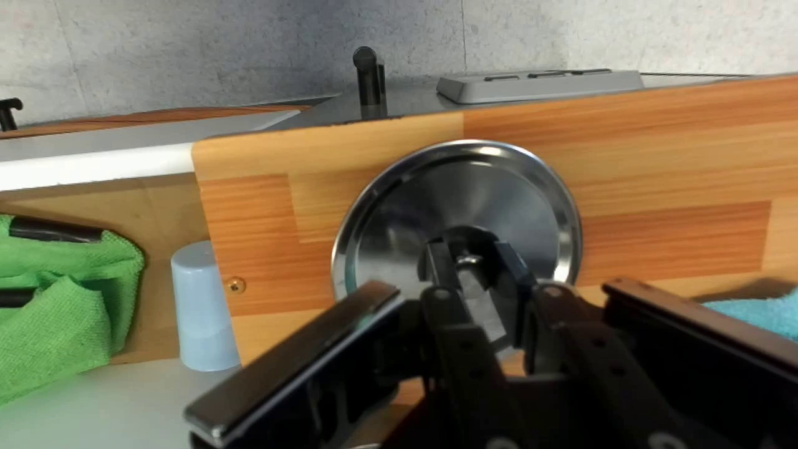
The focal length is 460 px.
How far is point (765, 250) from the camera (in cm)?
18.2
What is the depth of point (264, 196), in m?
0.181
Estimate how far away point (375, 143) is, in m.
0.173
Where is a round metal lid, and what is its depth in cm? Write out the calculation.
Location: (466, 183)
Edges: (340, 228), (575, 205)
Apparent span = √((575 − 340)² + (228 − 205)²) = 236 px
Actual span ≈ 9.0 cm
Distance from the camera = focal length × actual span / apparent span = 460 × 9.0 / 236 = 17.5 cm
